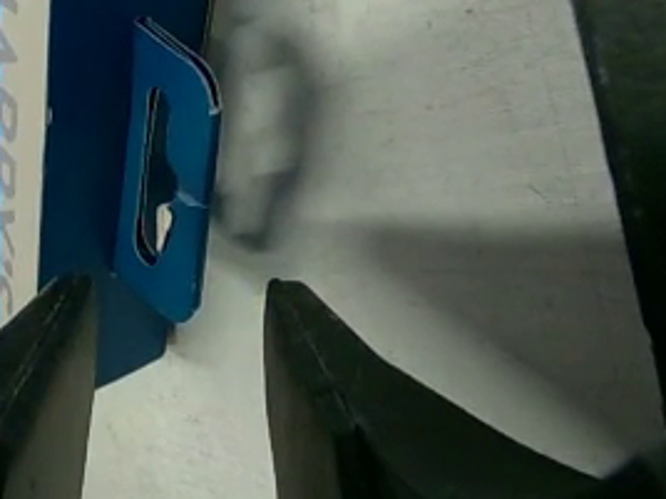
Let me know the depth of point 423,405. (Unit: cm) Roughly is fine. 10 cm
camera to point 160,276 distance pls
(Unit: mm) 170 mm
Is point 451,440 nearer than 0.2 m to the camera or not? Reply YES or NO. YES
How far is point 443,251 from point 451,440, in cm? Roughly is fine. 7 cm
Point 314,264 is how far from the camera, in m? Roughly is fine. 0.17 m
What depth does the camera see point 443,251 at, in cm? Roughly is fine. 15 cm
